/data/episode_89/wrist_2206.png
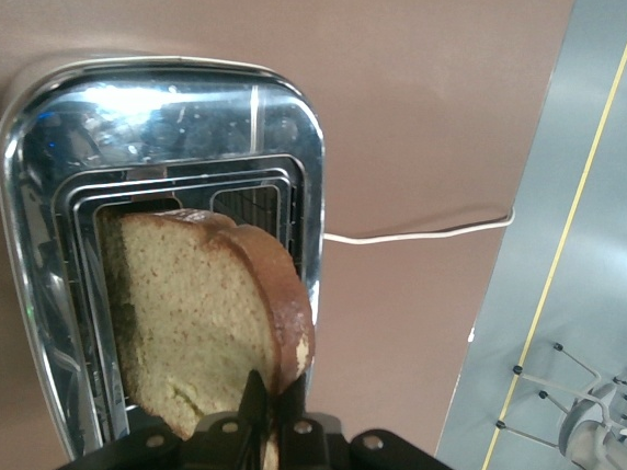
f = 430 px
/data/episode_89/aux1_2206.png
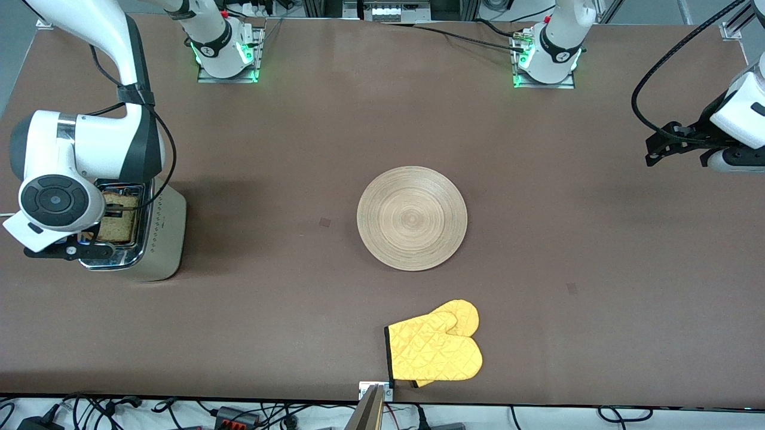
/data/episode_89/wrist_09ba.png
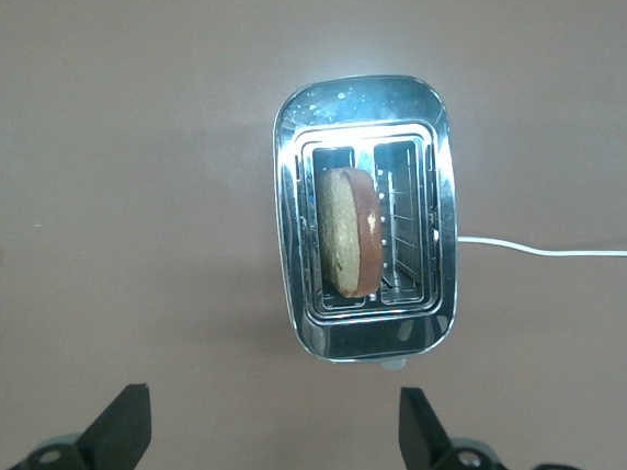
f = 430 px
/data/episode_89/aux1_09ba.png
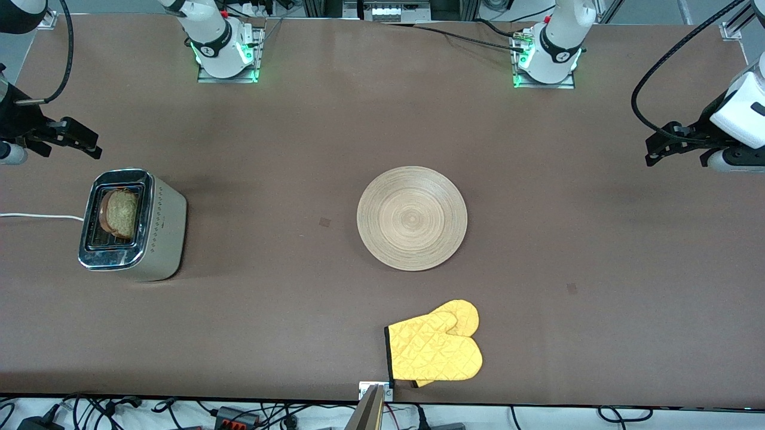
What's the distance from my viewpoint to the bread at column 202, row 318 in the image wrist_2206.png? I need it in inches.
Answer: 6.6
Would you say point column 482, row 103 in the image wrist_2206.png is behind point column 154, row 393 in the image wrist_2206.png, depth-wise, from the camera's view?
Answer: yes
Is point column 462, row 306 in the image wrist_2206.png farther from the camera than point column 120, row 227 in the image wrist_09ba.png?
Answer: yes
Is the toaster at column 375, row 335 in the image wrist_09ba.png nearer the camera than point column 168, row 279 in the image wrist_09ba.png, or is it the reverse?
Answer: toaster at column 375, row 335 in the image wrist_09ba.png
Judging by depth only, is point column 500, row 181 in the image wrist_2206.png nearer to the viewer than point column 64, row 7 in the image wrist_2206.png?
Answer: no
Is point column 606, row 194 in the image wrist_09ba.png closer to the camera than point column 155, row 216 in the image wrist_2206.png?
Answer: no
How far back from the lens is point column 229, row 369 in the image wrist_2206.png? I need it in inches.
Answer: 6.4
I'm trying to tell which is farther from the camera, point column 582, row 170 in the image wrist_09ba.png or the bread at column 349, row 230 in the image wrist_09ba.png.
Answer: point column 582, row 170 in the image wrist_09ba.png
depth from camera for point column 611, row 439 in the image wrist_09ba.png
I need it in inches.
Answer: 23.2
